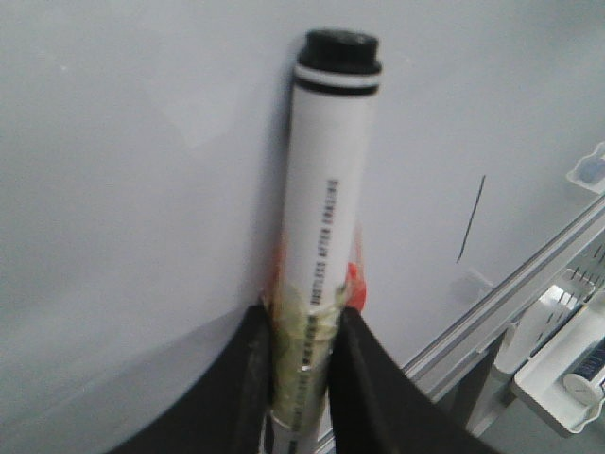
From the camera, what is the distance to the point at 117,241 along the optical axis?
8.5 centimetres

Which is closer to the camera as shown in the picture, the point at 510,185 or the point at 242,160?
the point at 242,160

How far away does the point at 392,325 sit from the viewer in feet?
0.641

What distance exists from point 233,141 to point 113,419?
0.074 meters

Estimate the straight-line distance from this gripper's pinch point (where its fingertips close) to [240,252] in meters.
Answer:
0.029

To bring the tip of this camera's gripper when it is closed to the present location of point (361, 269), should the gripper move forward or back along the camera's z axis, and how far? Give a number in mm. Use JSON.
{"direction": "forward", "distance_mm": 27}

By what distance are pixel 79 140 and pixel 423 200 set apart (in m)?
0.106

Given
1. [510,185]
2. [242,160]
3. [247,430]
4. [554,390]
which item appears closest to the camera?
[247,430]

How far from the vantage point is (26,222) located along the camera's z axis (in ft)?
0.234

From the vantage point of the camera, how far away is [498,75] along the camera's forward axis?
0.134 m

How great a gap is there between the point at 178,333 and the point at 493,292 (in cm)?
22.1

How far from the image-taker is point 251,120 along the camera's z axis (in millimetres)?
87

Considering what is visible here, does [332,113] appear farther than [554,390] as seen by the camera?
No

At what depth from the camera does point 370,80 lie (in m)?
0.082

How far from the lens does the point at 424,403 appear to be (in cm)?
7.6

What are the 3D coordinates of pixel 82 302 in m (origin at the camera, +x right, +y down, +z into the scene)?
(-0.041, 0.017, 0.087)

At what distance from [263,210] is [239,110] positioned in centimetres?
2.6

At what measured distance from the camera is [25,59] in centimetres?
5.8

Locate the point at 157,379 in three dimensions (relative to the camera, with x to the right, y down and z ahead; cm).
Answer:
(-3.5, 4.1, 11.2)

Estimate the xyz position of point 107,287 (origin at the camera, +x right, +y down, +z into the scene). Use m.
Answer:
(-0.037, 0.015, 0.089)

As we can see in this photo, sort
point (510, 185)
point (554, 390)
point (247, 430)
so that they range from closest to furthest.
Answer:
point (247, 430)
point (510, 185)
point (554, 390)

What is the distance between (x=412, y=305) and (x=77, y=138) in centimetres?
15.8

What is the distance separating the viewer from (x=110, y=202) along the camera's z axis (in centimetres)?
7.9

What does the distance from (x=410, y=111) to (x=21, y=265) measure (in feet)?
0.290

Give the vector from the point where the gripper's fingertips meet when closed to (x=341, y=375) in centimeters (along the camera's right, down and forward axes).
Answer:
(0.8, 0.0, -2.3)

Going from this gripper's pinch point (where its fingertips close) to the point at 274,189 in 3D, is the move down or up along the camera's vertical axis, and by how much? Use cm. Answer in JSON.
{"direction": "up", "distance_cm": 3.7}

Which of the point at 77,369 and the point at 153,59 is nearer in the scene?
the point at 153,59
